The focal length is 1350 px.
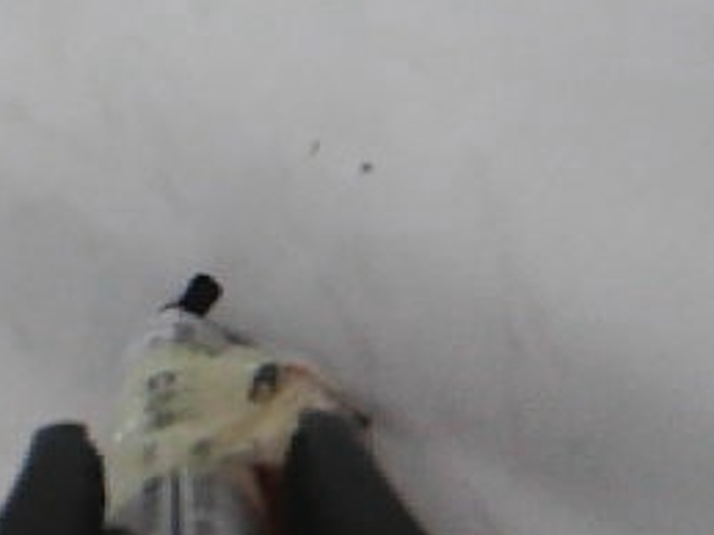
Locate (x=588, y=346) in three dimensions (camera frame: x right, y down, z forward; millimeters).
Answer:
(28, 9, 171)

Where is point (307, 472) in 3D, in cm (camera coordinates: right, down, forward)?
(-0.4, 1.5, 10.4)

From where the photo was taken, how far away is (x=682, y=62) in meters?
0.159

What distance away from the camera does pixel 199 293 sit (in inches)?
7.63

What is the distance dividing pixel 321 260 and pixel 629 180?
1.71 inches

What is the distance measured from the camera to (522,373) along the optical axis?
17.6 cm

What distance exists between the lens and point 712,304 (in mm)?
164

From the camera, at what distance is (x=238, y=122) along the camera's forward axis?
0.187 metres

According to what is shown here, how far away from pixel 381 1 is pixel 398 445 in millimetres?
60

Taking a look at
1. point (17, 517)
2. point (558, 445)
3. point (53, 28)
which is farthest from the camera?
point (53, 28)

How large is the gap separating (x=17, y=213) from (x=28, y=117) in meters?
0.016

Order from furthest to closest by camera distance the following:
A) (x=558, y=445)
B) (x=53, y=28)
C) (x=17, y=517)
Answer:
(x=53, y=28) > (x=558, y=445) > (x=17, y=517)

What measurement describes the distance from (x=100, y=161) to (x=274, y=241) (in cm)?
3.1

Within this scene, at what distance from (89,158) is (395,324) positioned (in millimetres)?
54

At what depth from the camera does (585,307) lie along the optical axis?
171 millimetres

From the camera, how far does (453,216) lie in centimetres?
17.6

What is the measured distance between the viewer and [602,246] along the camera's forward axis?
168 millimetres

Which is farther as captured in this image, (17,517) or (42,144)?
(42,144)

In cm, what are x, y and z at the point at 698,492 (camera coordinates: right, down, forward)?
(4.0, 2.6, 16.9)

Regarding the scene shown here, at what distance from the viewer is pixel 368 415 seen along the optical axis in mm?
187

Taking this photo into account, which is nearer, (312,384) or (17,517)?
(17,517)

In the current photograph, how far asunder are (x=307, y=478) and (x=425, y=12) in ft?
0.277
